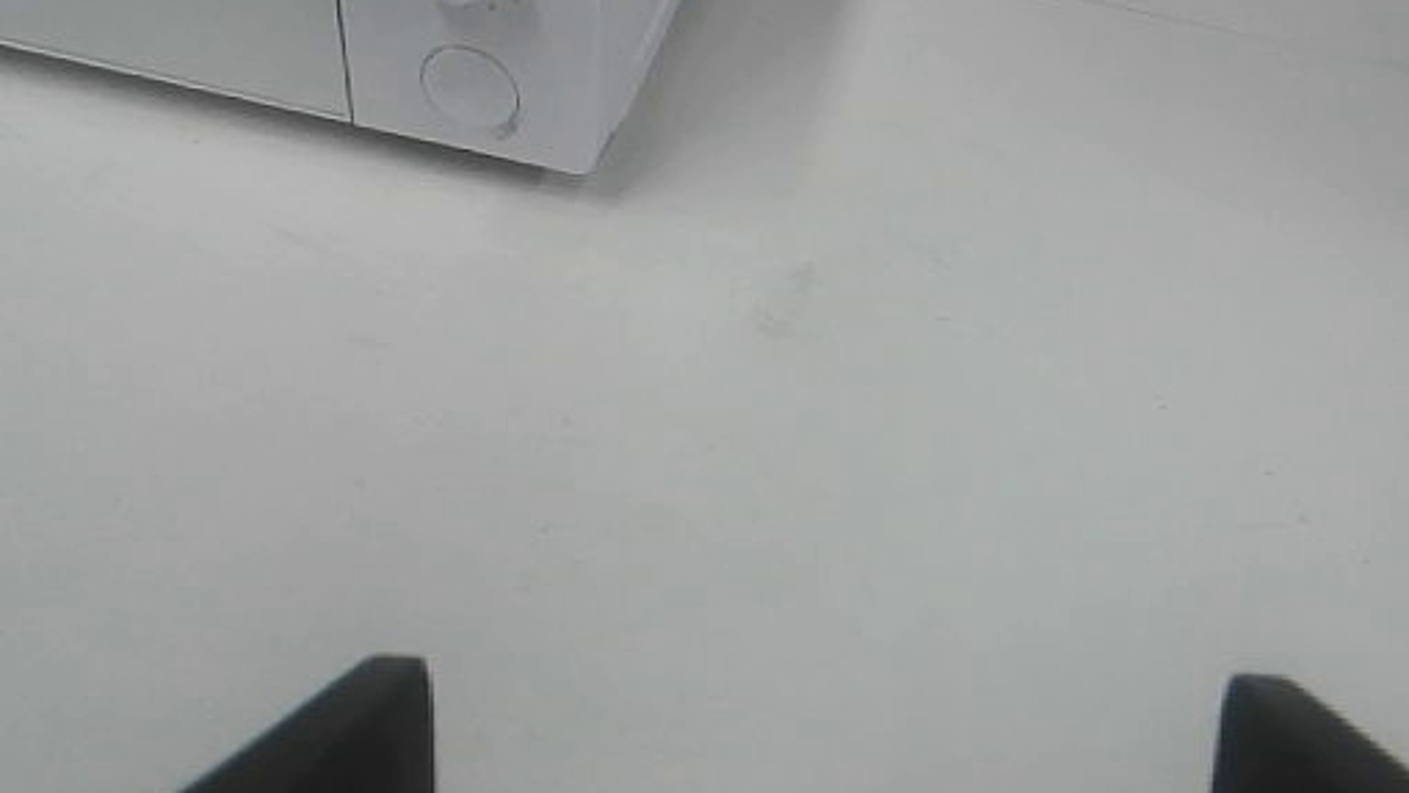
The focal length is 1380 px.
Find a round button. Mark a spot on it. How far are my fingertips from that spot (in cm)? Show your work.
Where the fingertips would meet: pixel (843, 761), depth ~ 12.0 cm
Round button: pixel (468, 87), depth ~ 50.0 cm
Ahead = object depth - fingertip depth = 50.0 - 12.0 = 38.0 cm
Right of the fingertips ~ -13.5 cm
Down from the fingertips ~ -14.5 cm
Total distance = sqrt(ahead**2 + right**2 + down**2) = sqrt(38.0**2 + (-13.5)**2 + (-14.5)**2) = 42.9 cm
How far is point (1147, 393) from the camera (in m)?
0.492
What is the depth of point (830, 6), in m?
0.636
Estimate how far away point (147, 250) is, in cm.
48.4
